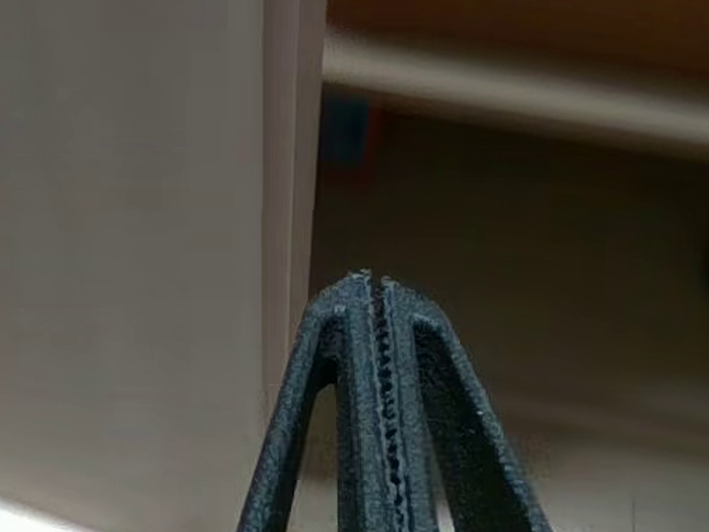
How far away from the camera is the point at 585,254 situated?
109.9 cm

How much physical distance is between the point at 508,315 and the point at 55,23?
717mm

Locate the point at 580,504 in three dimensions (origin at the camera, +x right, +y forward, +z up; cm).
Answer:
(23.9, 97.1, -25.6)

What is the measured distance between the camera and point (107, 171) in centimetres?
48.9

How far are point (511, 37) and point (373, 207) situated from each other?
41.3cm

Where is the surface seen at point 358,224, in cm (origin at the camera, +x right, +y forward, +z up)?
(0.1, 110.4, 4.8)

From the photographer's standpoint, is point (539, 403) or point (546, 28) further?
point (539, 403)

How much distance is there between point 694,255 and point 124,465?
714mm

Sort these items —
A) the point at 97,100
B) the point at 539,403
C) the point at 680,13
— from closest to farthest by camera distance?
the point at 97,100 < the point at 680,13 < the point at 539,403

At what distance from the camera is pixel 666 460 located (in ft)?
3.30

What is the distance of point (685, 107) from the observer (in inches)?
28.59

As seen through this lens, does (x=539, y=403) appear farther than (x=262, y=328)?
Yes

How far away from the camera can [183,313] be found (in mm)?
563

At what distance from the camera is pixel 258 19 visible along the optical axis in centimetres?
39.3

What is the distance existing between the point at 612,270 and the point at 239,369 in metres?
0.62

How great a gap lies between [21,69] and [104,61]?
5.1 cm

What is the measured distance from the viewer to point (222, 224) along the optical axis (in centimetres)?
49.0

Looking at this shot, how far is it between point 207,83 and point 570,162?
0.82 m

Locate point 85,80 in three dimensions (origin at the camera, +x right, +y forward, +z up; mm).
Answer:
(-132, 444, 90)

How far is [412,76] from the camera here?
72.1 cm

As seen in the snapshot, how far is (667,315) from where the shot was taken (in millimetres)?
1056

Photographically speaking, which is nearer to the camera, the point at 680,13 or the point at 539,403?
the point at 680,13

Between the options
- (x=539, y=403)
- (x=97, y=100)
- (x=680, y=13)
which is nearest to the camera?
(x=97, y=100)
